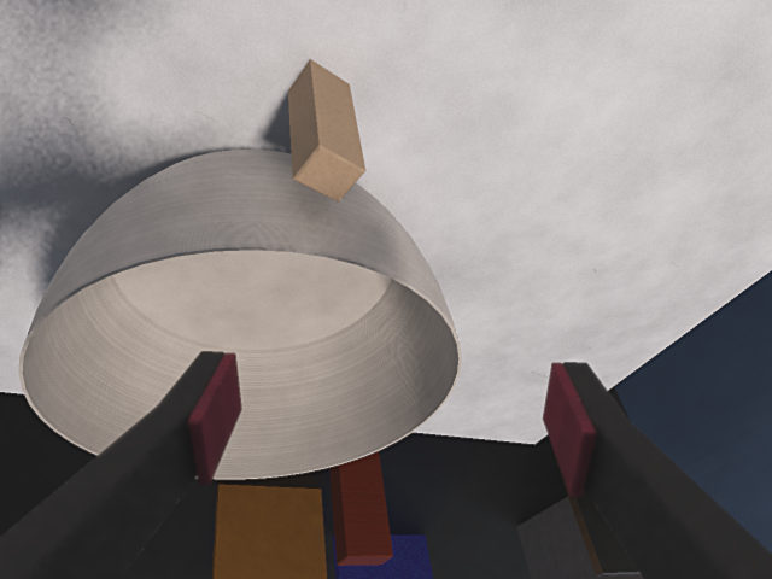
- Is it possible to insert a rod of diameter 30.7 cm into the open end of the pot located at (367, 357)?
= No
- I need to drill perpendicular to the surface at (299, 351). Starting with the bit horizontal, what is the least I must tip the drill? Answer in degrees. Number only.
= 26
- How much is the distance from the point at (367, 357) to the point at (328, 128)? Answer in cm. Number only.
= 17.6
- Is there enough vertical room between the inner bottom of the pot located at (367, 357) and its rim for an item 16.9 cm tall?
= No
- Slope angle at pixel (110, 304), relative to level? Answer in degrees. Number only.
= 66
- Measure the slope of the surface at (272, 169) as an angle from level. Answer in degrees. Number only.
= 73
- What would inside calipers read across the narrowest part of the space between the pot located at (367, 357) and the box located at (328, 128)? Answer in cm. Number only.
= 0.6
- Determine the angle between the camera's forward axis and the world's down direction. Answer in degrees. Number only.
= 50
